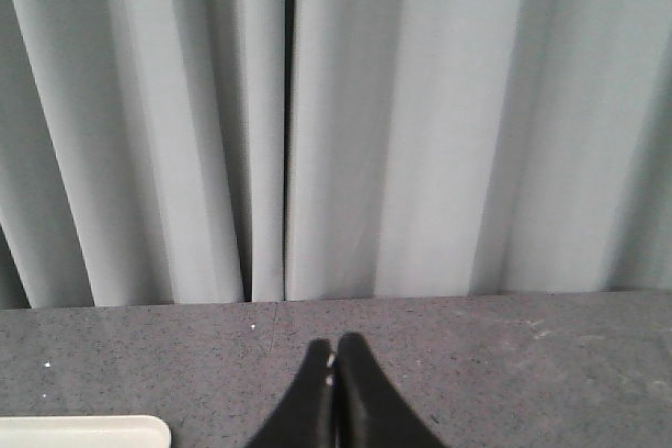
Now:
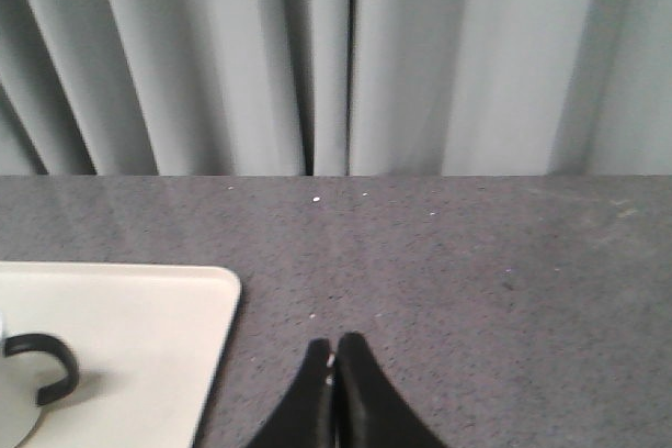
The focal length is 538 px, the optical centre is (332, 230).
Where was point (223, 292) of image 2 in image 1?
[152, 444]
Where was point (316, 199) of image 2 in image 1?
[252, 327]
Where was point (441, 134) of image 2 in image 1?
[370, 258]
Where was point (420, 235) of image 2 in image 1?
hidden
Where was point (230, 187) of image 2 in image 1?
[166, 317]
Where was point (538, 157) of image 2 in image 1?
[460, 277]
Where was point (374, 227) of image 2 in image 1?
hidden
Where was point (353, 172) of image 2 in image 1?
[288, 297]
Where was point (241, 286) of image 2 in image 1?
[172, 434]
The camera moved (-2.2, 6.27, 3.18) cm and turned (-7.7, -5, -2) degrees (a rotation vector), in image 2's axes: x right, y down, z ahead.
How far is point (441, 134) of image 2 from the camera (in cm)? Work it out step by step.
Same point in image 1: (370, 258)
Lens distortion: small
With the camera's turn undone = (370, 258) rotated by (7.7, 5, 2) degrees = (418, 188)
Shift in y = 188 − 134 = 54 px
Pixels from centre = 188 − 230 = -42 px
Depth = (focal length × move down − pixels from centre × move ahead) ÷ shift = (538 × 6.27 − (-42) × 3.18) ÷ 54 = (3373.26 − (-133.56)) ÷ 54 = 3506.82 ÷ 54 = 64.9 cm
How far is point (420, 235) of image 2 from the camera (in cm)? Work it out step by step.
Same point in image 1: hidden, so can't triangulate
Depth by eye ≈ 55.7 cm
